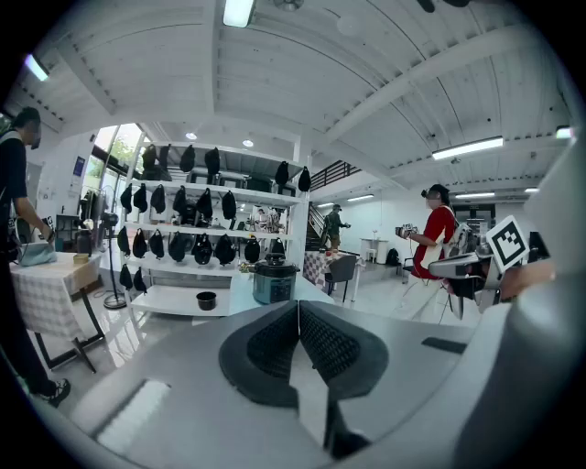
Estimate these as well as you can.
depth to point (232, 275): 124 cm.
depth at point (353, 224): 517 cm.
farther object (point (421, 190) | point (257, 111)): Point (421, 190).
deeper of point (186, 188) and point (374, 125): Point (374, 125).
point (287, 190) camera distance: 166 cm.
